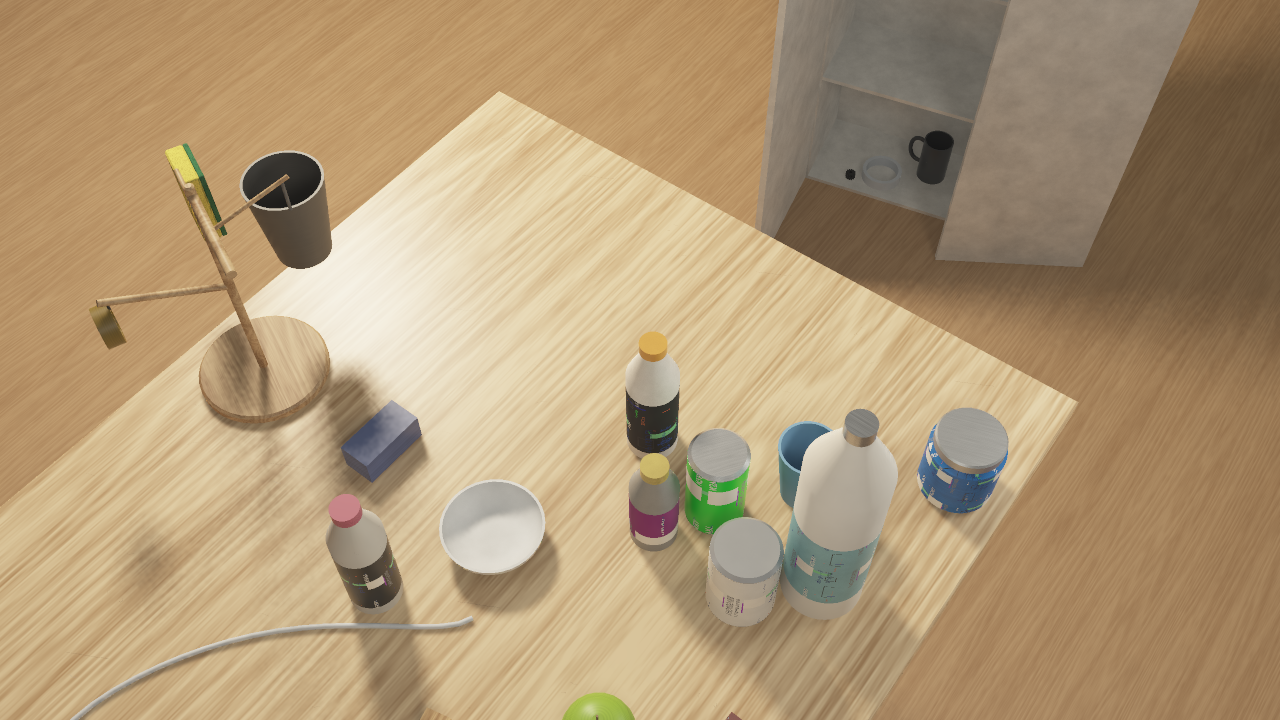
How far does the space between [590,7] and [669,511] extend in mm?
2360

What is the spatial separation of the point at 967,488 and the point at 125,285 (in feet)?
6.97

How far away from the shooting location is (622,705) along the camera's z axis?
119.6cm

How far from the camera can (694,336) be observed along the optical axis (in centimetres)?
153.0

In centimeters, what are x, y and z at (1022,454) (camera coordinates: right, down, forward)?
(43.9, 10.9, 142.8)

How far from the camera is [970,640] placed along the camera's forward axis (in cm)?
229.4

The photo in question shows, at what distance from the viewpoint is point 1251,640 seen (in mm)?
2293

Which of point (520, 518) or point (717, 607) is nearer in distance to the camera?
point (717, 607)

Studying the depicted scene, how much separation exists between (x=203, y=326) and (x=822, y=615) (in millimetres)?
1865

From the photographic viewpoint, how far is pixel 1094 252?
9.349 ft

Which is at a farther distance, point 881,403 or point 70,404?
point 70,404

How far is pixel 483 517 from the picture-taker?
1377 millimetres

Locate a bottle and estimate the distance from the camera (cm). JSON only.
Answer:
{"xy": [363, 556], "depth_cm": 121.4}

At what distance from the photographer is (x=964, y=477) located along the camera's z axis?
131.9 cm

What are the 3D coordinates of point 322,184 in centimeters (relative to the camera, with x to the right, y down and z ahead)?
(-34.6, -19.1, 135.5)

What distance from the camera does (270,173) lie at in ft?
4.58

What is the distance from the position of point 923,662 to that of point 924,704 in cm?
7.9

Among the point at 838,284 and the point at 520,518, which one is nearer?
the point at 520,518
